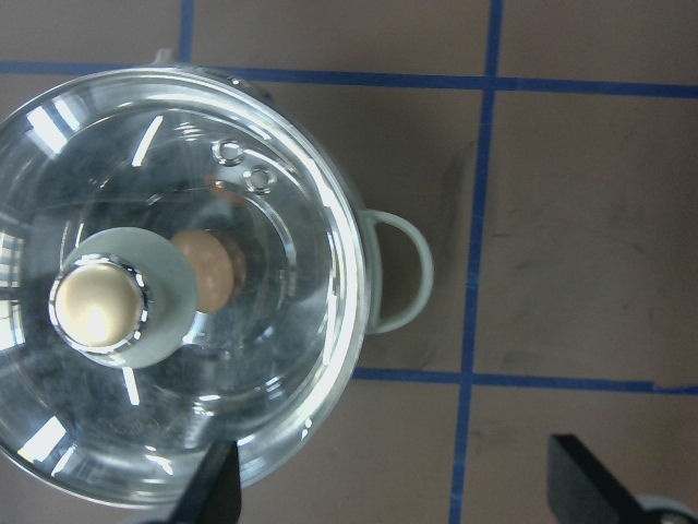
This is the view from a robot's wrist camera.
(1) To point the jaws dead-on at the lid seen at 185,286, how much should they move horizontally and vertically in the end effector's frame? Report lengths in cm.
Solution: Left: 9 centimetres / up: 4 centimetres.
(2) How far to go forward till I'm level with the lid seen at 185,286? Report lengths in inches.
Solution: Approx. 4 inches.
